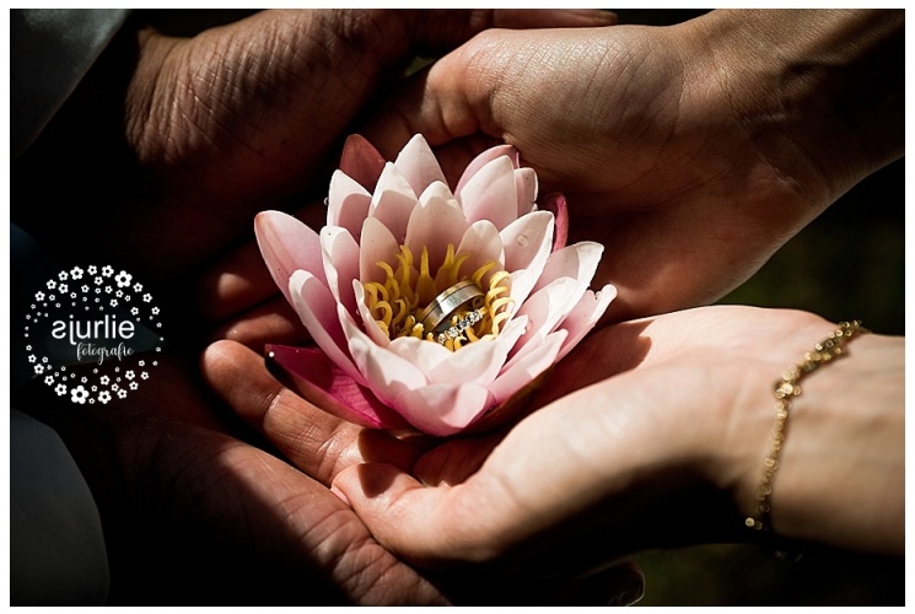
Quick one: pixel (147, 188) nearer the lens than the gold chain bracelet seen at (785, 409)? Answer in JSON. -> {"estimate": false}
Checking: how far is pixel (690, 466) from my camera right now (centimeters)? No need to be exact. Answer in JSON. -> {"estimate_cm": 33}
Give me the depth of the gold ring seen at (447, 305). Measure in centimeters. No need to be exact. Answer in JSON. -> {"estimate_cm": 37}
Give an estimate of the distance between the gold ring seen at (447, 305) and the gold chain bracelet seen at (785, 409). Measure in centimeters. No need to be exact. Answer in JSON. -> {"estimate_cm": 10}
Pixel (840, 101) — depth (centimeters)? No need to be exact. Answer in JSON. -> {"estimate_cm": 40}
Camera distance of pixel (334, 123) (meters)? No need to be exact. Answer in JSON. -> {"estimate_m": 0.41}
